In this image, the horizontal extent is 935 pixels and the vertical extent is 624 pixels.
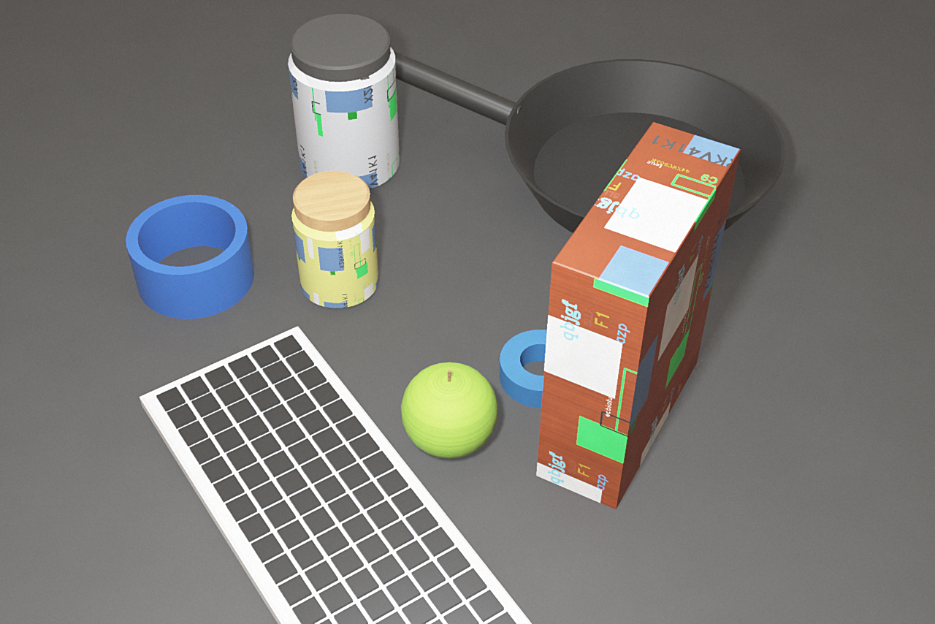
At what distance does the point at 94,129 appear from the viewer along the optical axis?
1.138 metres

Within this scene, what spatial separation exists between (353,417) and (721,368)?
0.923ft

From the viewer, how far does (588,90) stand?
3.747 feet

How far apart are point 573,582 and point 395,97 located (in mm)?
449

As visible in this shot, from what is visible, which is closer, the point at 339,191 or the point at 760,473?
the point at 760,473

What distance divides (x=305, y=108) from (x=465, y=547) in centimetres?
40.9

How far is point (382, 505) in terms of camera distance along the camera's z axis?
0.822m

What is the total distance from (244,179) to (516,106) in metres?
0.249

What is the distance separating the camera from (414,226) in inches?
41.18

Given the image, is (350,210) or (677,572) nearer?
(677,572)

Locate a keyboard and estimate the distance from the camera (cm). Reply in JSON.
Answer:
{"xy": [319, 495], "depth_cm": 83.2}

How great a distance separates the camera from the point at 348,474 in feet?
2.758

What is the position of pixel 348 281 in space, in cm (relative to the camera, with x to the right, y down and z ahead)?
(-9.2, -2.3, 95.0)

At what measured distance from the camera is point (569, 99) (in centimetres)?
113.6

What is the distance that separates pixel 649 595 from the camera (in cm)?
79.5

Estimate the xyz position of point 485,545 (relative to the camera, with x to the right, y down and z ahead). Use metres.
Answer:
(0.012, 0.156, 0.821)

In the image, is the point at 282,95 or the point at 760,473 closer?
the point at 760,473

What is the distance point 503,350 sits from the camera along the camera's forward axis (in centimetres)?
92.0
